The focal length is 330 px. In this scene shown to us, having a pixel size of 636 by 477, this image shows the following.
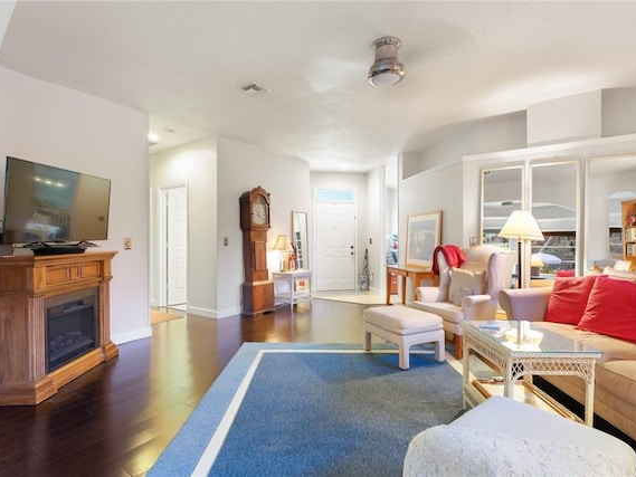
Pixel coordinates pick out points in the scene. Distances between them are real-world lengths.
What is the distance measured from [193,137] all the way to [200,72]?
2.08 m

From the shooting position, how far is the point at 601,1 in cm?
201

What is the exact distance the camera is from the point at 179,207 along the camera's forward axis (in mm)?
5582

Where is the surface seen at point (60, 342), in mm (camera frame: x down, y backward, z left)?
(829, -2670, 2050)

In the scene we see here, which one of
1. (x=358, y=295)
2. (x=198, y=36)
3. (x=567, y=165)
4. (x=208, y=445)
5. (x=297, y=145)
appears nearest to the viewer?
(x=208, y=445)

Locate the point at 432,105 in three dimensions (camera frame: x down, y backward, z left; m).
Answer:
(-1.45, -3.63, -1.24)

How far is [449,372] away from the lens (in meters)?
2.71

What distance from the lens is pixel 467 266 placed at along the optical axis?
3.61 m

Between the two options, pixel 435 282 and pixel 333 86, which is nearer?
pixel 333 86

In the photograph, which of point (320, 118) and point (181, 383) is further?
point (320, 118)

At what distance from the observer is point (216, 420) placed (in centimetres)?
201

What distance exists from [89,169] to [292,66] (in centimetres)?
226

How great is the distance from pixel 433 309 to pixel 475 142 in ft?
7.88

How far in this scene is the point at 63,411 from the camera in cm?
218

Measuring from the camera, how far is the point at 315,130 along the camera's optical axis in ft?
14.4

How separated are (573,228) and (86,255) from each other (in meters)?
4.73

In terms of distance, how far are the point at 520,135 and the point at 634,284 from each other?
2419 millimetres

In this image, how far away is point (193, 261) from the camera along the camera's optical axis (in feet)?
16.2

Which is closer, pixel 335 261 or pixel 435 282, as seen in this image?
pixel 435 282

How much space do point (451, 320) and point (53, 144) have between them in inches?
158

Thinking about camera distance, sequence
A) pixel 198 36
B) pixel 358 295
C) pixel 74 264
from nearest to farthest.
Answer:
pixel 198 36 → pixel 74 264 → pixel 358 295

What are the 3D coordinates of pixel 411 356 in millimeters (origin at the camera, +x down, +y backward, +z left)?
(1085, -3061, -860)

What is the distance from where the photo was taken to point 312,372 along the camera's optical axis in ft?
8.88
